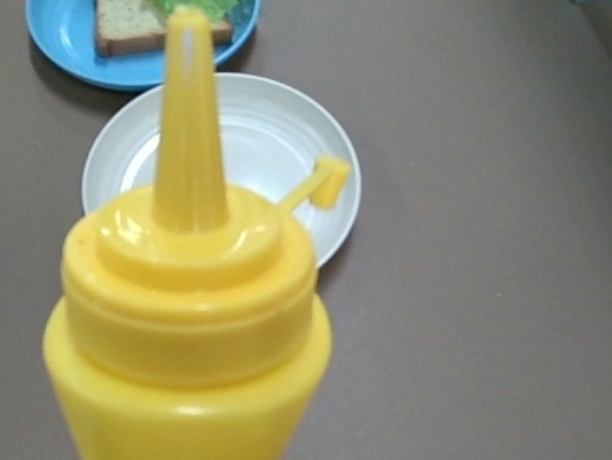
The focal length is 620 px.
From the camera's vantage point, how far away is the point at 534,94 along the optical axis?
54.9 cm

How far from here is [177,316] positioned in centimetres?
7.5

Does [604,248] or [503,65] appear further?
[503,65]

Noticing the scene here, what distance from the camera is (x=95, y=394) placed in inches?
3.09

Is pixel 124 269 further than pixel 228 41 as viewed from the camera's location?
No

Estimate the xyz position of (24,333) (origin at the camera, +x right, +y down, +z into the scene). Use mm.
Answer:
(-189, 69, 397)

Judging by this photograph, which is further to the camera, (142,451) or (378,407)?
(378,407)

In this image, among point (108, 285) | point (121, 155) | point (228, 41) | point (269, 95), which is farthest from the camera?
point (228, 41)

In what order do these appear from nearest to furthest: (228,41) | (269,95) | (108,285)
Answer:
(108,285)
(269,95)
(228,41)

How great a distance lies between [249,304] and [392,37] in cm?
53.0

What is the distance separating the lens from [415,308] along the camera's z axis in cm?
43.5

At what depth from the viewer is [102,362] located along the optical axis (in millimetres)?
79

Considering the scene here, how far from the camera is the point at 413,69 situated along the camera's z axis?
55.2cm

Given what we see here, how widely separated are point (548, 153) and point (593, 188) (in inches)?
1.70

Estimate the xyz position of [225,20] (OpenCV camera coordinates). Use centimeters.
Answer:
(-6.9, -17.6, 53.6)

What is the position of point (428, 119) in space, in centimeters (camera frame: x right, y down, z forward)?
(9.7, -8.8, 52.5)

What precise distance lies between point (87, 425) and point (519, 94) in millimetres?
528

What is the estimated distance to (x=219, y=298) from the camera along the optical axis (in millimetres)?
77

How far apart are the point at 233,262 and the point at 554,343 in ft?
1.309

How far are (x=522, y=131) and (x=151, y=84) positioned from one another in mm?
299

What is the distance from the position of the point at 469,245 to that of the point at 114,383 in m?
0.412

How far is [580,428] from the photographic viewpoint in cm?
40.1

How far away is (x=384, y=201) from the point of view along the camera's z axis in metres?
0.479
